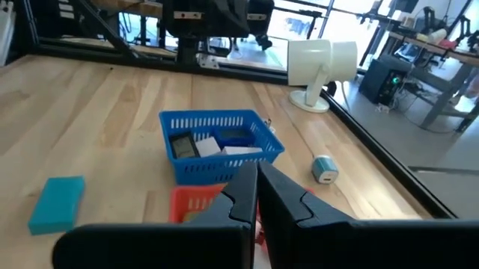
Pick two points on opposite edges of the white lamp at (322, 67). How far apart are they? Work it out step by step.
True size: about 16.6 cm
Edge pixels: (322, 39), (322, 112)
Size in the image = 112 - 39 = 73 px
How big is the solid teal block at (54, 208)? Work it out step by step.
True size: about 6.1 cm
Edge pixels: (49, 232), (63, 177)
Size in the image = sqrt((63 - 49)^2 + (232 - 177)^2) = 57 px
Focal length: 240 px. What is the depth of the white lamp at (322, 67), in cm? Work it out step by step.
Depth = focal length * true size / size in the image = 240 * 16.6 / 73 = 54.6 cm
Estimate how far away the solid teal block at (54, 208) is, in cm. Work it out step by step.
Depth = focal length * true size / size in the image = 240 * 6.1 / 57 = 25.7 cm
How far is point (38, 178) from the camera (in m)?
0.283
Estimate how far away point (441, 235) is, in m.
0.034
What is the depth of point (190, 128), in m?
0.372
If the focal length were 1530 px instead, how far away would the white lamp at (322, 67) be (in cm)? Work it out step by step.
Depth = focal length * true size / size in the image = 1530 * 16.6 / 73 = 347.9 cm
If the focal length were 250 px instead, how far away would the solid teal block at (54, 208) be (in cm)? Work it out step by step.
Depth = focal length * true size / size in the image = 250 * 6.1 / 57 = 26.8 cm
